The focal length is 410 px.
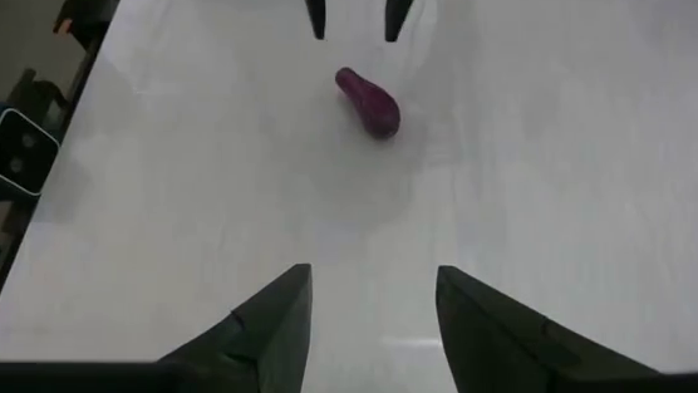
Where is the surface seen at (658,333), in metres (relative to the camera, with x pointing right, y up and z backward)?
(0.155, -0.069, -0.204)

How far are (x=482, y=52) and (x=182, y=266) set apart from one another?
0.249 metres

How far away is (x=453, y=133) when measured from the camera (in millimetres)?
265

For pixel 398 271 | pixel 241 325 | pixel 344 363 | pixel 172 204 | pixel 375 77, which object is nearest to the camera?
pixel 241 325

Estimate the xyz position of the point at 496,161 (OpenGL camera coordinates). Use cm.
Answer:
(9.1, 2.2, -25.4)

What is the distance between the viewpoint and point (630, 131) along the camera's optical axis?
260 millimetres

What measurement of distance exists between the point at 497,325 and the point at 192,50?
310 millimetres

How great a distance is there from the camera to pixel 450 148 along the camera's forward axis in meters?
0.260

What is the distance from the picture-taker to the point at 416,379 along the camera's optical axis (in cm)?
19.8

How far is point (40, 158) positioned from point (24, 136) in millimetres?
17

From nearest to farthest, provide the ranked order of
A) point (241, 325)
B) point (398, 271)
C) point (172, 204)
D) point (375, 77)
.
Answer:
point (241, 325)
point (398, 271)
point (172, 204)
point (375, 77)

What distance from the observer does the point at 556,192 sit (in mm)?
243

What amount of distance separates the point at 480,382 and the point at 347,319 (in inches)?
5.48

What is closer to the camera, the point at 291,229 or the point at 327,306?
the point at 327,306

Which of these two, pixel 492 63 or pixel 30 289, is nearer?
pixel 30 289

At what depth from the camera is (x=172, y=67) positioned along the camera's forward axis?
11.96 inches

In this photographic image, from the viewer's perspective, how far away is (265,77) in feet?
0.968

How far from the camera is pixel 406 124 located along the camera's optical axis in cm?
27.0

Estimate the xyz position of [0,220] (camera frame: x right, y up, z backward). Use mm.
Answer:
(-220, -15, -247)

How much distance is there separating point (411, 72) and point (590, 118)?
0.121m

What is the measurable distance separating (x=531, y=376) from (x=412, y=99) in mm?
237

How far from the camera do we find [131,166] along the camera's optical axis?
0.264 m

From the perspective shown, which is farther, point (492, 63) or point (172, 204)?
point (492, 63)
